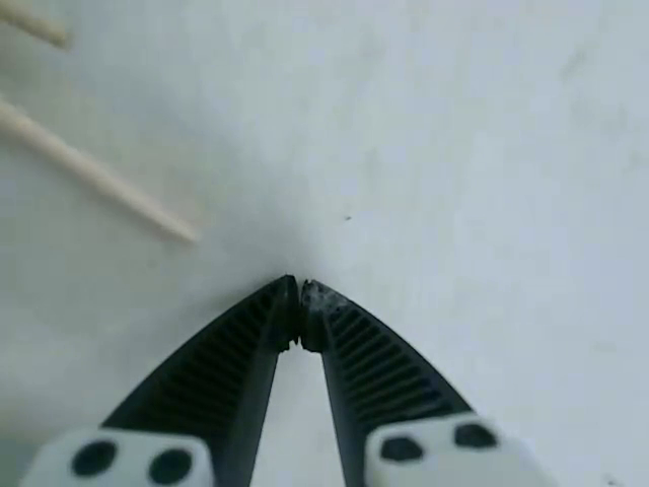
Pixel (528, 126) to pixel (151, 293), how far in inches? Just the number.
5.2
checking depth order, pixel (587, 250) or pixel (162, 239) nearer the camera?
pixel (162, 239)
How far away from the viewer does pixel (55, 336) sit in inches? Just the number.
5.3
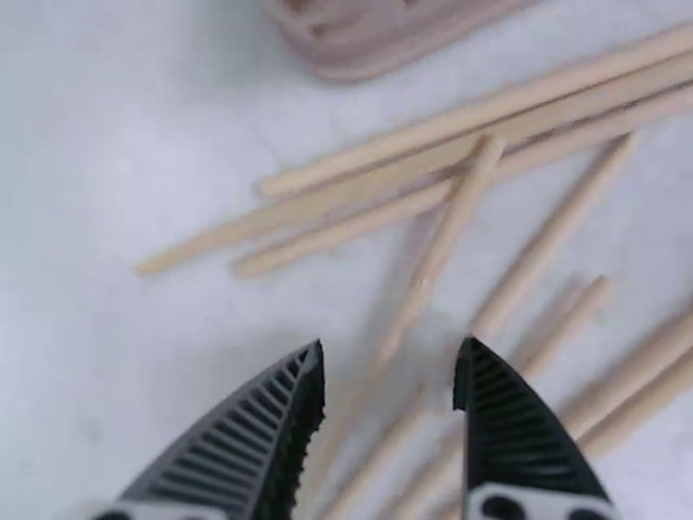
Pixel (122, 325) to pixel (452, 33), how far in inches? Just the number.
5.0
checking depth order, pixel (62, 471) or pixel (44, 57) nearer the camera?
pixel (44, 57)
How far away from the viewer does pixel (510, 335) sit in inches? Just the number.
5.5
